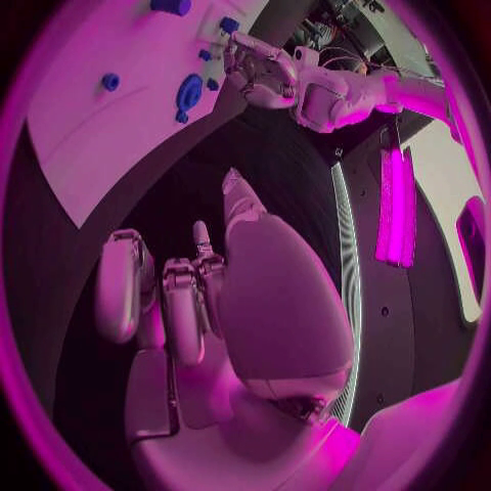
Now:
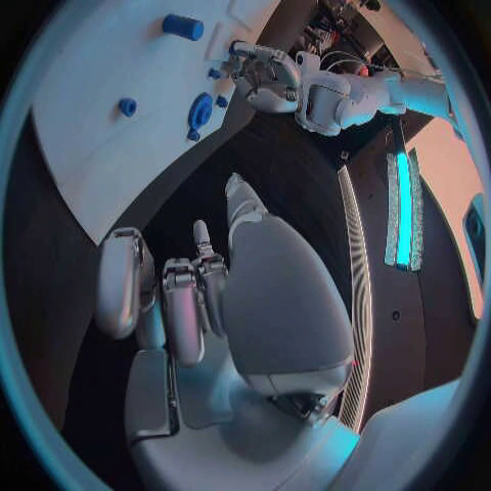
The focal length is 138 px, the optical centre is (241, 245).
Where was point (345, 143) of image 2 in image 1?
[339, 140]
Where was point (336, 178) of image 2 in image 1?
[328, 174]
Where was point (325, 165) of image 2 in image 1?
[318, 160]
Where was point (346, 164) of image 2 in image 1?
[339, 160]
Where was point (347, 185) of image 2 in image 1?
[339, 181]
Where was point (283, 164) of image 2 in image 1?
[276, 156]
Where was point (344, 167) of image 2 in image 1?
[337, 163]
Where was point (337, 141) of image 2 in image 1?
[331, 138]
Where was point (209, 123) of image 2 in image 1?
[198, 105]
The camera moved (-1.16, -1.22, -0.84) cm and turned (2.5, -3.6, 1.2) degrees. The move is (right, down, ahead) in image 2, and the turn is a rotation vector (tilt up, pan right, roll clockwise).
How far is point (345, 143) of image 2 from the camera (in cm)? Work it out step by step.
Match in image 1: (339, 140)
Lens distortion: too large to triangulate
Depth ≈ 204.1 cm
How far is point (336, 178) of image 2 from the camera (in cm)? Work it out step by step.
Match in image 1: (328, 174)
Lens distortion: too large to triangulate
Depth ≈ 211.2 cm
